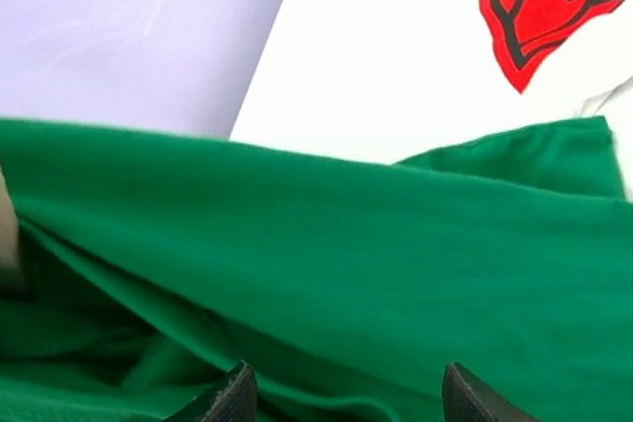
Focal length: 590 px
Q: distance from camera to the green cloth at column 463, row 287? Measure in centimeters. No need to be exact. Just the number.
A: 20
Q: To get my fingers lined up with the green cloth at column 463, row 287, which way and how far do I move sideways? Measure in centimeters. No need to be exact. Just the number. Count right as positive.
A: 4
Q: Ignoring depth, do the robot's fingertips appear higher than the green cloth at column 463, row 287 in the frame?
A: no
